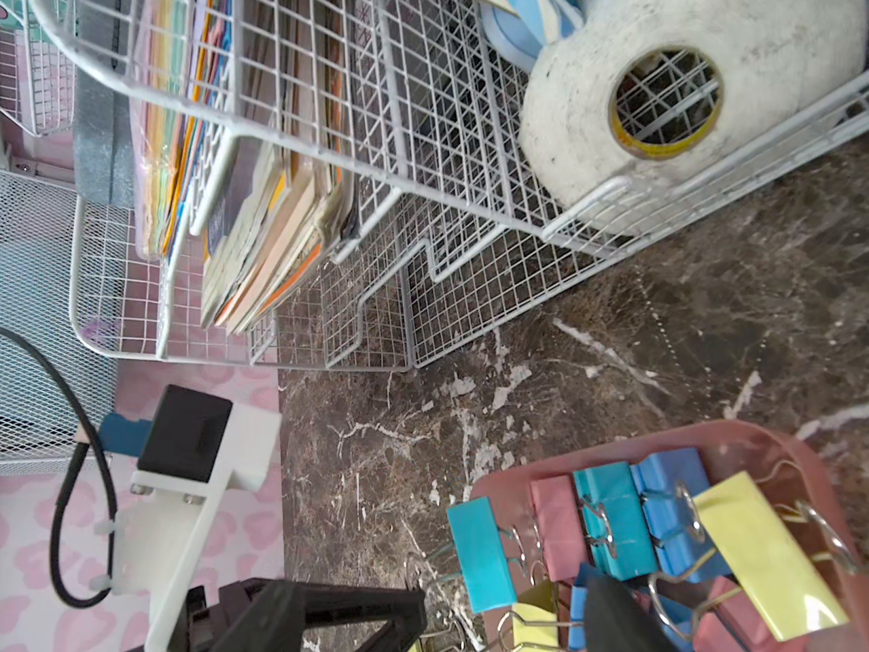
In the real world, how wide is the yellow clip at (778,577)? Looks like 2.4 cm.
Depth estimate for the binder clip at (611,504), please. Roughly 22.8 cm.
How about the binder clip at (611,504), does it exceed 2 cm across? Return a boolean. true
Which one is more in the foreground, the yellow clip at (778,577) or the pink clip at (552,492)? The yellow clip, I think.
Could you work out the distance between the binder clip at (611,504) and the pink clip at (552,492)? Best guess: 3.9 cm.
